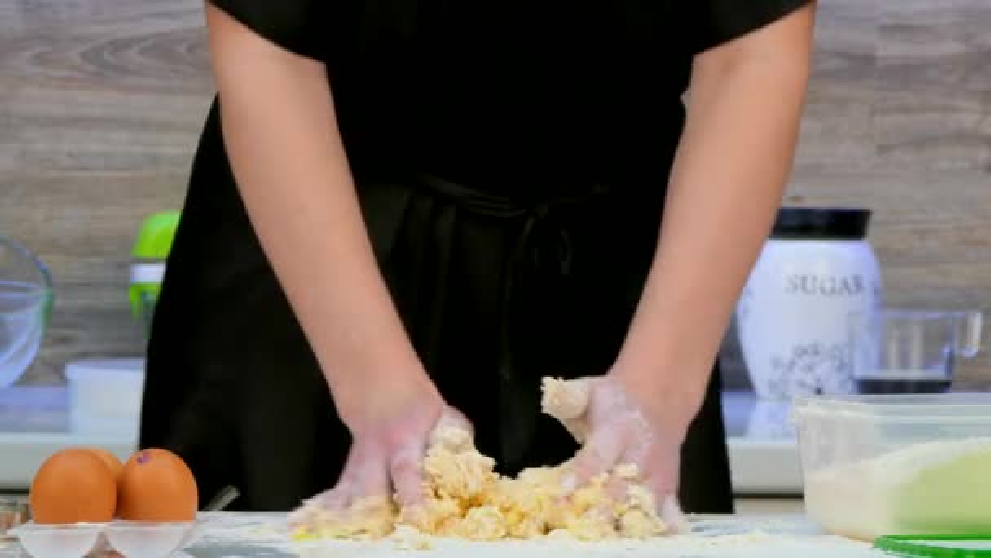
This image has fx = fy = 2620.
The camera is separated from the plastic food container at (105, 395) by 2.59 m.
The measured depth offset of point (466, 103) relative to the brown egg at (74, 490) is 0.43 m.
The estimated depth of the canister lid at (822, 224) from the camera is 2.69 m.
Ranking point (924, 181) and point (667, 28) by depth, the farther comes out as point (924, 181).
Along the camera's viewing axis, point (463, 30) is 2.05 m out.
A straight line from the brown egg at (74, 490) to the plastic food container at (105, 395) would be 0.95 m long.
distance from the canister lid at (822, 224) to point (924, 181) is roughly 0.33 m
